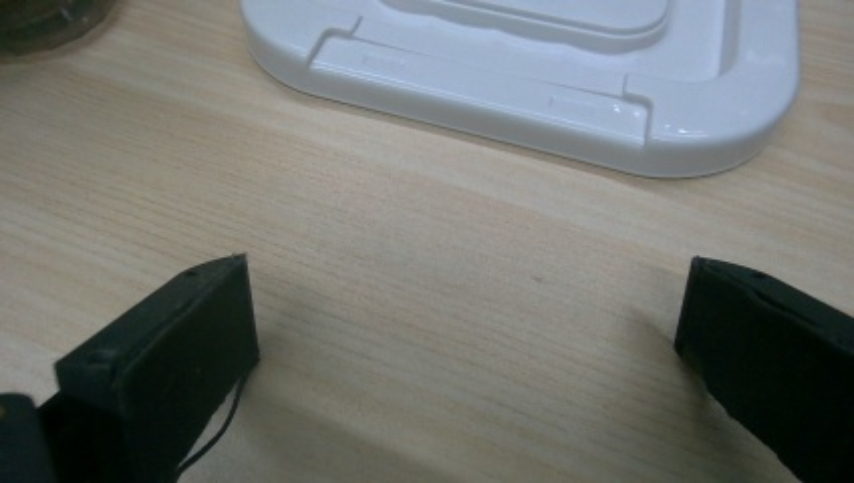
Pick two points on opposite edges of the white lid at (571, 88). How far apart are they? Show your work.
Real size ≈ 13.7 cm
Edge pixels: (301, 88), (796, 88)
Apparent size = 796 − 301 = 495 px
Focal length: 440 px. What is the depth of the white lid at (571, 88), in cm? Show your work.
Distance from the camera = focal length × real size / apparent size = 440 × 13.7 / 495 = 12.2 cm
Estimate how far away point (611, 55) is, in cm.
12.9
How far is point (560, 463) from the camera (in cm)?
8.6
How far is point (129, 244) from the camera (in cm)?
10.8
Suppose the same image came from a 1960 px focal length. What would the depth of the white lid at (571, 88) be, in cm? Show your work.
Distance from the camera = focal length × real size / apparent size = 1960 × 13.7 / 495 = 54.2 cm
